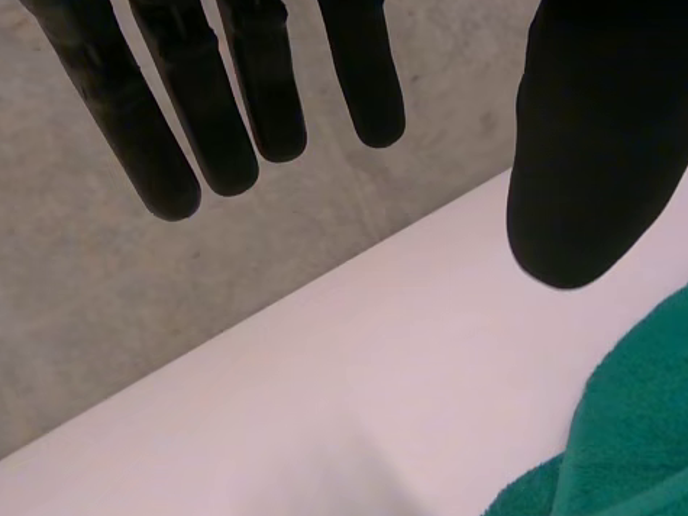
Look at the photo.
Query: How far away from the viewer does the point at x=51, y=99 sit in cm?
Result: 59.6
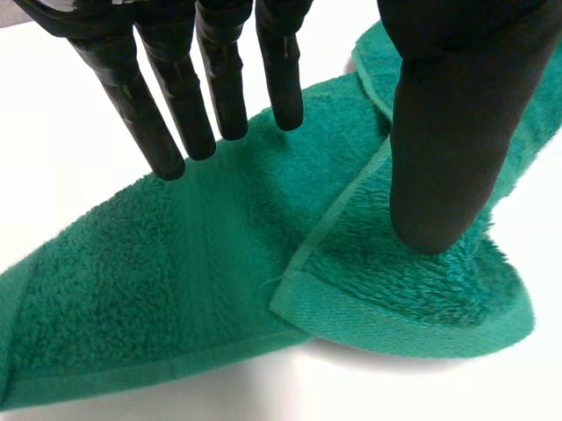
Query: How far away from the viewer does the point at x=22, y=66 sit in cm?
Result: 37.8
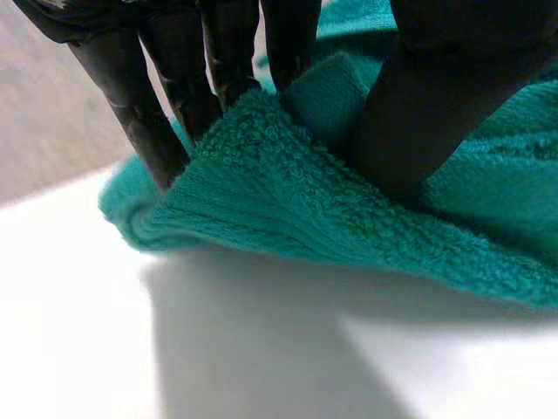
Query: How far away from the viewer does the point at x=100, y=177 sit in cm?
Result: 50.3
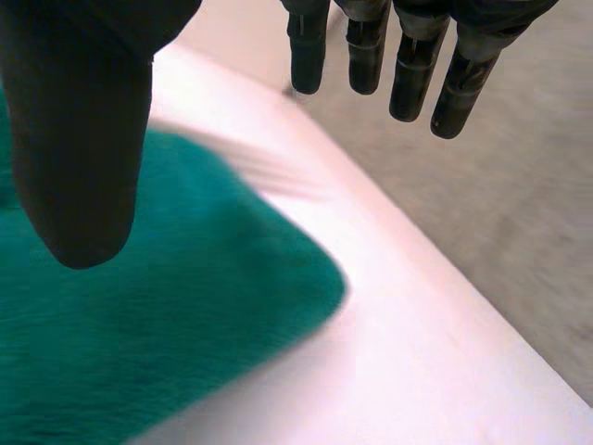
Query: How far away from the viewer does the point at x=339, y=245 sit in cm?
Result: 42.2
